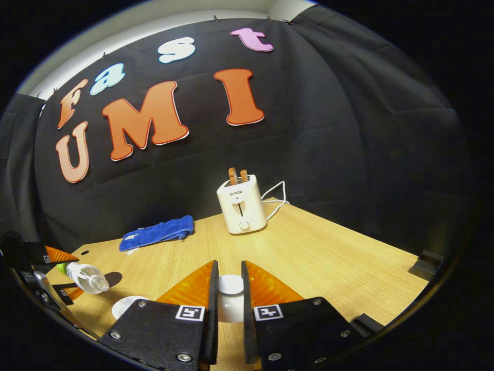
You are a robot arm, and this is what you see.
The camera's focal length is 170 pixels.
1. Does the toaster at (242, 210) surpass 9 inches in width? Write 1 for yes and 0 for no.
0
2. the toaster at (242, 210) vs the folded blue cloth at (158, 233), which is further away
Looks like the folded blue cloth.
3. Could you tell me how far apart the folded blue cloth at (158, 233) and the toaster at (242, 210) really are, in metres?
They're about 0.353 metres apart.
